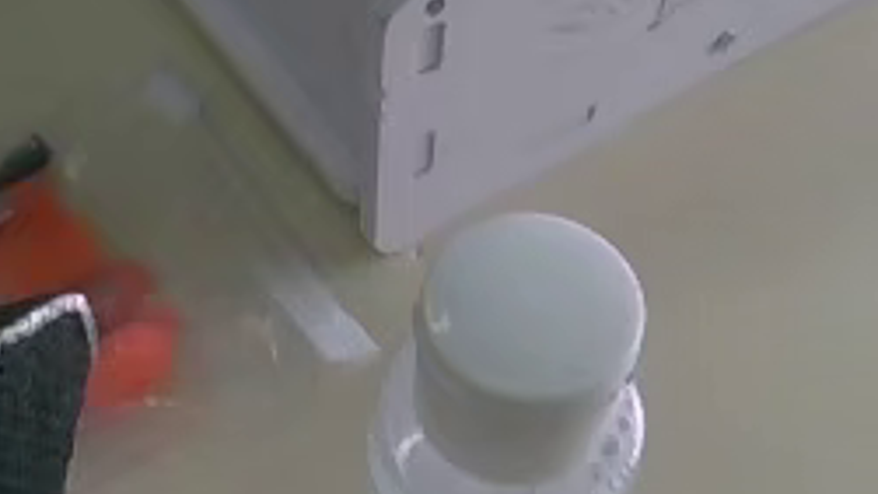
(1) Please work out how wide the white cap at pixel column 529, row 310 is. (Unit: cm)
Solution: 2.2 cm
